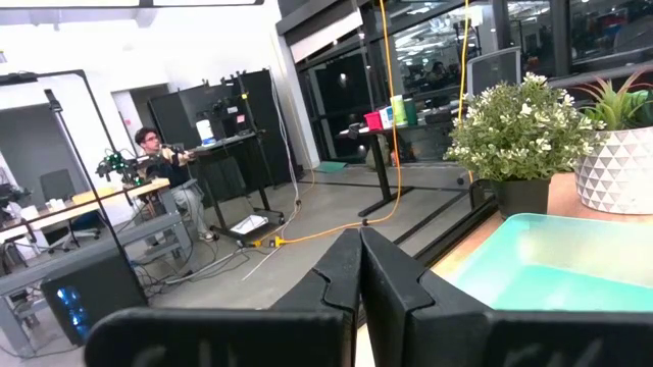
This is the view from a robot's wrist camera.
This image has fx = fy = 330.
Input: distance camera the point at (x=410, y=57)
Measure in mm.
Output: Depth: 3789 mm.
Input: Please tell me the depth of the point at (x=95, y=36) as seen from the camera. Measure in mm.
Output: 3892 mm.
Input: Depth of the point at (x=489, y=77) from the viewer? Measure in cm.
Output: 282.6 cm from the camera.
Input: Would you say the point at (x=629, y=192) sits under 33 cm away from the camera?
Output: Nope.
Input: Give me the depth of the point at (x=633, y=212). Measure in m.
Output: It's roughly 0.464 m from the lens.
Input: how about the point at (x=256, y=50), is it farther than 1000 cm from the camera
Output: Nope.
